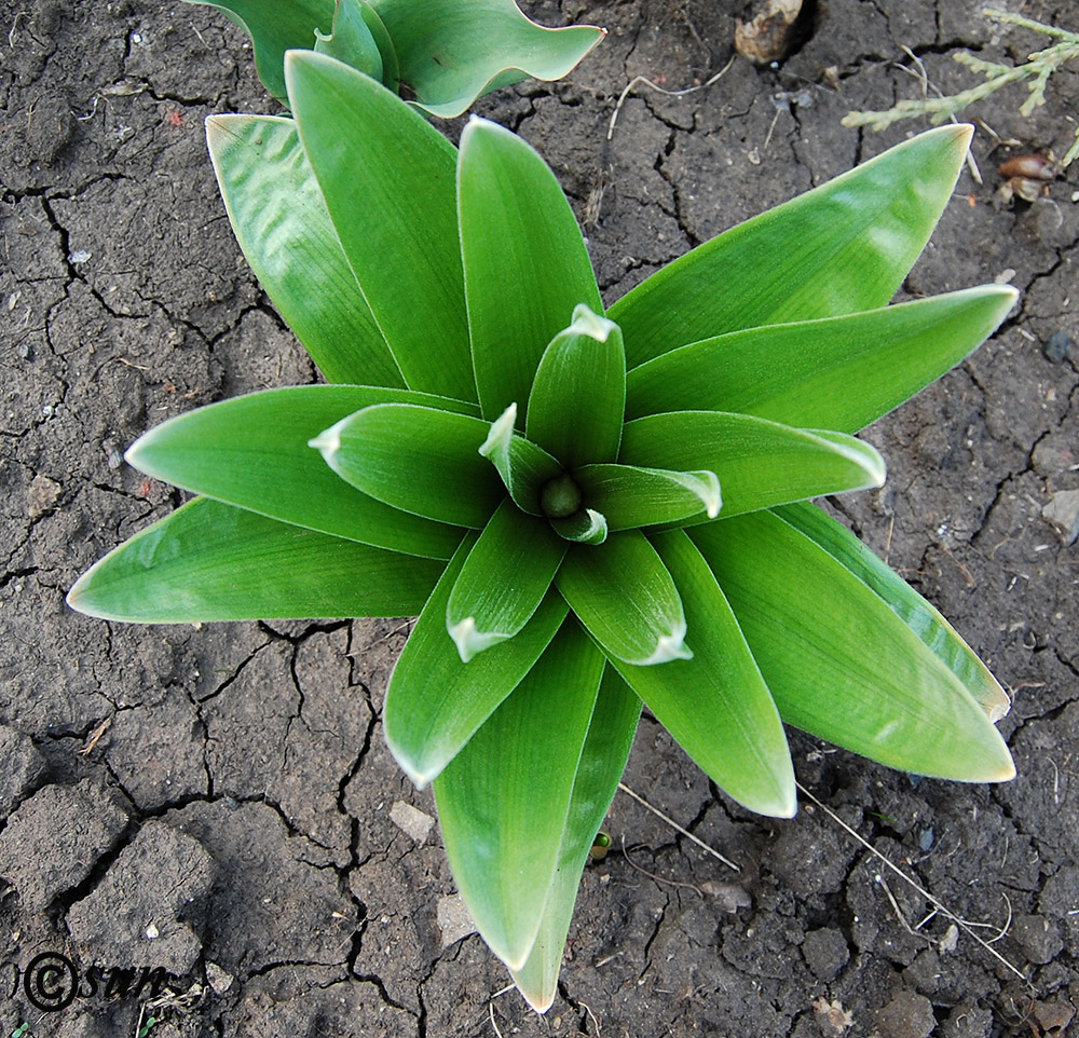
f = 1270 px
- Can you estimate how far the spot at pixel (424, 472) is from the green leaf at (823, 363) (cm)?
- around 12.2 centimeters
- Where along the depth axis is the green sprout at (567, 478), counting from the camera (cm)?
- around 40.1 centimeters
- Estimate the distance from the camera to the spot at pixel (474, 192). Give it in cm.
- around 35.4 centimeters
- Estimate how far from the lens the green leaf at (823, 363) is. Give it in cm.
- around 37.2 centimeters
